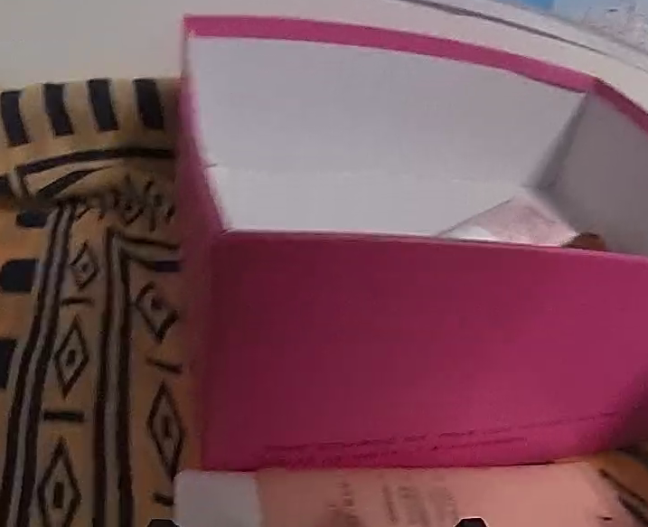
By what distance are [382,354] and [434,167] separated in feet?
0.90

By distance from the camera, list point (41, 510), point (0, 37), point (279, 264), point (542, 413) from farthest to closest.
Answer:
point (0, 37) → point (542, 413) → point (41, 510) → point (279, 264)

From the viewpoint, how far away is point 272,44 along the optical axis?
0.31 m

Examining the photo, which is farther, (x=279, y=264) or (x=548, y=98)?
(x=548, y=98)

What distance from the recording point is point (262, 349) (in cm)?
13.1

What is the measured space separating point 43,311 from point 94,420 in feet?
0.25

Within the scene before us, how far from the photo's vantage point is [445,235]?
1.100ft

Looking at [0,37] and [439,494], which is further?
[0,37]

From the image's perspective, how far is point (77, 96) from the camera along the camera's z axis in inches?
12.55

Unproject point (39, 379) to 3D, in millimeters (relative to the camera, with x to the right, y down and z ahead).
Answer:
(-116, 42, 202)

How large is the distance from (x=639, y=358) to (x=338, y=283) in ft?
0.39

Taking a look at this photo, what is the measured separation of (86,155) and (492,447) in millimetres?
288

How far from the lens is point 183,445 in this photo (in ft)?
0.62

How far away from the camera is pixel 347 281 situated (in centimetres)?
12.3

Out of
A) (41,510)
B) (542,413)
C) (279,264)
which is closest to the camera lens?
(279,264)

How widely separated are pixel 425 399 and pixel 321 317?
0.05 metres

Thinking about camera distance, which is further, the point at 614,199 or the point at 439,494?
the point at 614,199

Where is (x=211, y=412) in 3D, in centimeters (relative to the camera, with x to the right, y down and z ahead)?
(-3.0, 3.9, 14.3)

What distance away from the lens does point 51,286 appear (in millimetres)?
253

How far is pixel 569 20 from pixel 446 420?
14.48 inches

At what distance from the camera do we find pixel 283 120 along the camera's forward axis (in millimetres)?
343

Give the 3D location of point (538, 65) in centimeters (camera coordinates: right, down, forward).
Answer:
(14.5, -14.4, 35.3)

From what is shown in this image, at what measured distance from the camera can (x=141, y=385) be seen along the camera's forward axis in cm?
20.8
